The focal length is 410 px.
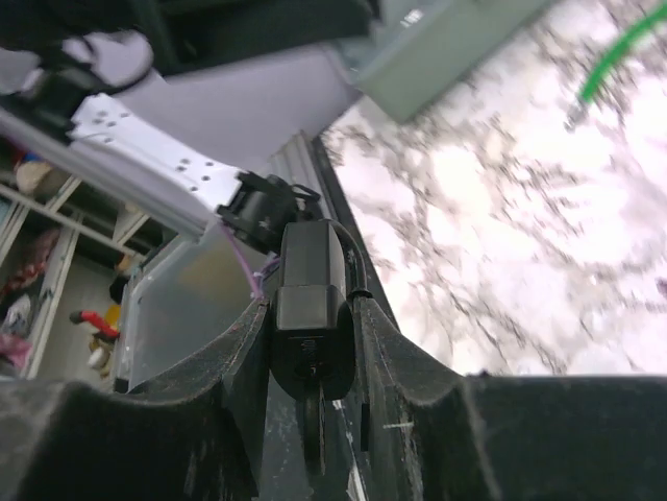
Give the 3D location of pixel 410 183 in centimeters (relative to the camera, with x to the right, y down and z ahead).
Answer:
(9.4, -9.0, 52.7)

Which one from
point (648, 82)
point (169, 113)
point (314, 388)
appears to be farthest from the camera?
point (169, 113)

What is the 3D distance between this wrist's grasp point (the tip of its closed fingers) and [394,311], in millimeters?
313

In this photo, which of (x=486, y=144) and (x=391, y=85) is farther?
(x=391, y=85)

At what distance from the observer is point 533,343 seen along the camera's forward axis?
343mm

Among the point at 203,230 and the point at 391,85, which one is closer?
the point at 391,85

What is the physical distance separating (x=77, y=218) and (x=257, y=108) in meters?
2.276

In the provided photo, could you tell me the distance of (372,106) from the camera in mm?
665

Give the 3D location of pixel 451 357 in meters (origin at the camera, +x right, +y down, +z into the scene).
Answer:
(0.108, 0.098, 0.384)

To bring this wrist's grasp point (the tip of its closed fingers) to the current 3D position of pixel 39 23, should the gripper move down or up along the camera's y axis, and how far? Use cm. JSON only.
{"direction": "up", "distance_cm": 13.5}

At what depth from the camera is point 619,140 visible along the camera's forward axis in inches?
14.71

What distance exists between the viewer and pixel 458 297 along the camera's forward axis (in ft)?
1.340

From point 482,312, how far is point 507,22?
14.63 inches

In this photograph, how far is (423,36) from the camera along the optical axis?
0.482 meters

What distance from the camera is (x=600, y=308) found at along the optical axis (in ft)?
1.056

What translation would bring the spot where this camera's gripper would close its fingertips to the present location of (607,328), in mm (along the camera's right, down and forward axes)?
(215, 38, 164)

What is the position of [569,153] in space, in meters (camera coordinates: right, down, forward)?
(0.231, -0.098, 0.401)

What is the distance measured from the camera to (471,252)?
42.3 cm

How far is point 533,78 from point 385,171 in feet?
0.688

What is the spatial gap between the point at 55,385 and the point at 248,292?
2.048ft

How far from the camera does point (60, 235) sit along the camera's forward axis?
260.1 cm

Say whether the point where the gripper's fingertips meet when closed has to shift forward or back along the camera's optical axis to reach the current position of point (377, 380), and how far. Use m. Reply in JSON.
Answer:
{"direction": "back", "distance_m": 0.072}

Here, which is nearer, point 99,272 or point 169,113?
point 169,113

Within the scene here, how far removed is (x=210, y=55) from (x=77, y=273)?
303.6 cm

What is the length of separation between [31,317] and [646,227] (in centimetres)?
247.8

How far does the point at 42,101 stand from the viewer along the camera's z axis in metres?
0.438

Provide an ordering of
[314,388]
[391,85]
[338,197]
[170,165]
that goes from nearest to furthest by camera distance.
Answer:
[314,388] < [170,165] < [391,85] < [338,197]
